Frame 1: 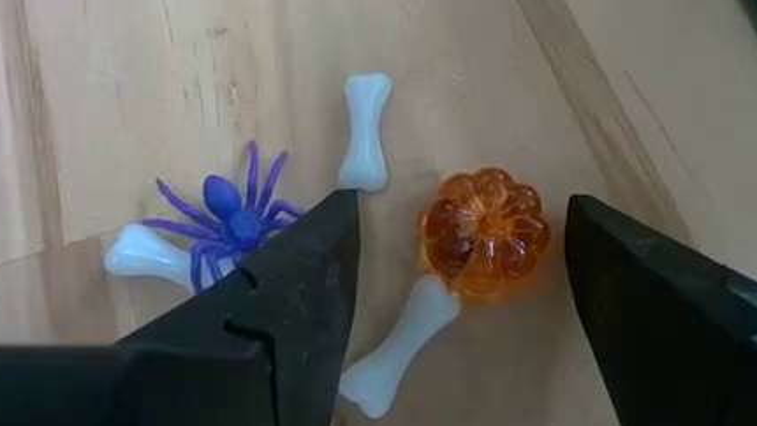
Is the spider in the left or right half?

left

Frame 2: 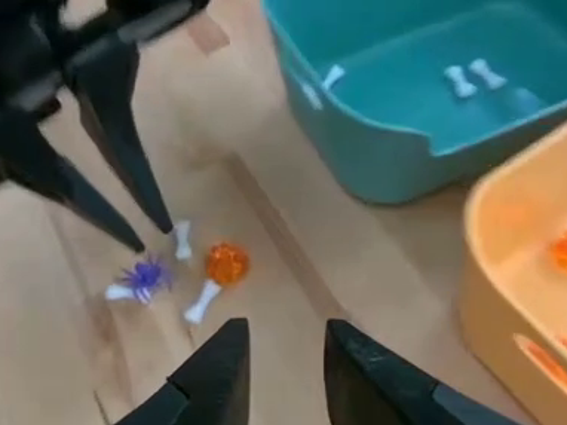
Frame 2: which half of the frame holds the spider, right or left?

left

